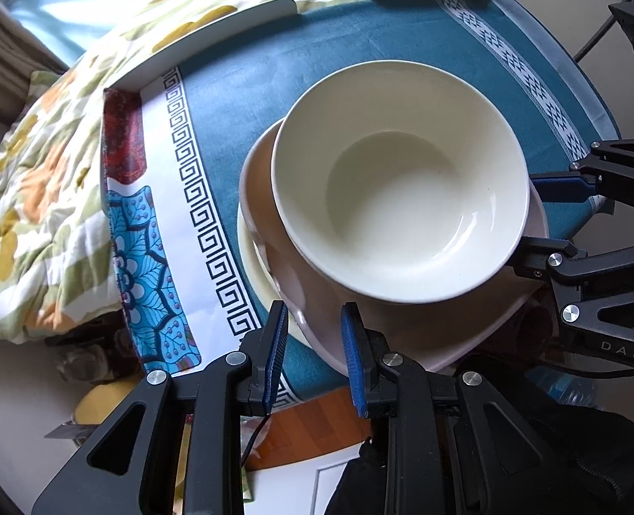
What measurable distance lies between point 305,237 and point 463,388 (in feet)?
0.268

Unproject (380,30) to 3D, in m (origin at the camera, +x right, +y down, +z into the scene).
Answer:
(0.078, -0.273, 0.227)

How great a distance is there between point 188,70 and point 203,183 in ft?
0.557

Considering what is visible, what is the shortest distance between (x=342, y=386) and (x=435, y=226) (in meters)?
0.144

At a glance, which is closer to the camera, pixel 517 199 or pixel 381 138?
pixel 517 199

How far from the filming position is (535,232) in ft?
0.363

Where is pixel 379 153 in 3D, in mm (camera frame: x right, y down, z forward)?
(35, -59, 139)

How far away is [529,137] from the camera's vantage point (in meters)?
0.202

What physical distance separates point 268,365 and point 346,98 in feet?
0.402

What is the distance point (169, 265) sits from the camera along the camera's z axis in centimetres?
21.1

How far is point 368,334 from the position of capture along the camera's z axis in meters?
0.095

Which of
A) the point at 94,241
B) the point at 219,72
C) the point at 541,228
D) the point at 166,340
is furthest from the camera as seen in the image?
the point at 94,241

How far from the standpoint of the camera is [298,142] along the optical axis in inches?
4.52

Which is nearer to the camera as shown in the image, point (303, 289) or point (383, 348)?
point (383, 348)

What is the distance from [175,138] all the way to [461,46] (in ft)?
1.204

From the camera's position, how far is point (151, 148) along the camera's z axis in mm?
227

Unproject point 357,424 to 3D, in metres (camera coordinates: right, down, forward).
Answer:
(0.154, 0.649, 0.871)

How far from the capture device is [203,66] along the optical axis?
0.771 ft

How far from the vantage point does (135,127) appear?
234 millimetres

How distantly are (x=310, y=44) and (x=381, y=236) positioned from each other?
9.85 inches

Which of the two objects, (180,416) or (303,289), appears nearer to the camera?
(180,416)

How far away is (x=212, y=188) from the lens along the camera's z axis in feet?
0.709

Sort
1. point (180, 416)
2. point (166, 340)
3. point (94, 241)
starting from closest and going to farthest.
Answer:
point (180, 416)
point (166, 340)
point (94, 241)
